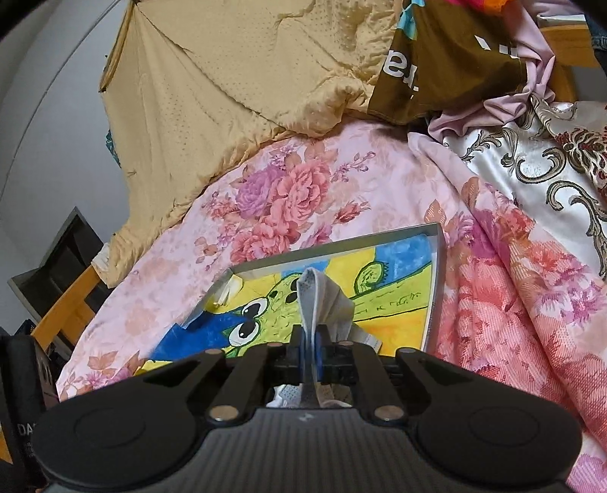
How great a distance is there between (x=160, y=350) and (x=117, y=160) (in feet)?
3.94

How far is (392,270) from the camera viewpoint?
0.28m

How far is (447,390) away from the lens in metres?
0.06

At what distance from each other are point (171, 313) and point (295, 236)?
10.59 inches

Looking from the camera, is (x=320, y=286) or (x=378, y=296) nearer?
(x=320, y=286)

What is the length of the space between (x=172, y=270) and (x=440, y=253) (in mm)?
528

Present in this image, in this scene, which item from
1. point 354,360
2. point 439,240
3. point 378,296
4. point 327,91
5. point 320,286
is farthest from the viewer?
point 327,91

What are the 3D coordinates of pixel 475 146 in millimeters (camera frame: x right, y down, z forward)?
(234, -164, 316)

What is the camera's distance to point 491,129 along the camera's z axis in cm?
29.2

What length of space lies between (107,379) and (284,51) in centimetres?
92.5

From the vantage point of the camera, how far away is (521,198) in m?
0.21

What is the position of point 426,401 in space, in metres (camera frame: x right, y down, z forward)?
(0.030, 0.034, 0.061)

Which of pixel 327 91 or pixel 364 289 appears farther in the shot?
pixel 327 91

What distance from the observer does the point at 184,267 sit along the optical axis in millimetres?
559

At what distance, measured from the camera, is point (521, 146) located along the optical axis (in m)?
0.22

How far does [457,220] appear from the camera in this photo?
0.27 m

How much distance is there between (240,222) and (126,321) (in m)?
0.31

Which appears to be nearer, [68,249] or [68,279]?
[68,249]

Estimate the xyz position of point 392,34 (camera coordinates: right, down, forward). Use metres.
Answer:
(0.174, -0.470, 0.412)

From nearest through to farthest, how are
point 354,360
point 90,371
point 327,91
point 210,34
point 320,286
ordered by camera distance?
point 354,360 < point 320,286 < point 90,371 < point 327,91 < point 210,34

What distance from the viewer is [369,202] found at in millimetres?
414

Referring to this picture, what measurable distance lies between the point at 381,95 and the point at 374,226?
10.48 inches

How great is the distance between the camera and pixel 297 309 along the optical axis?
331 mm
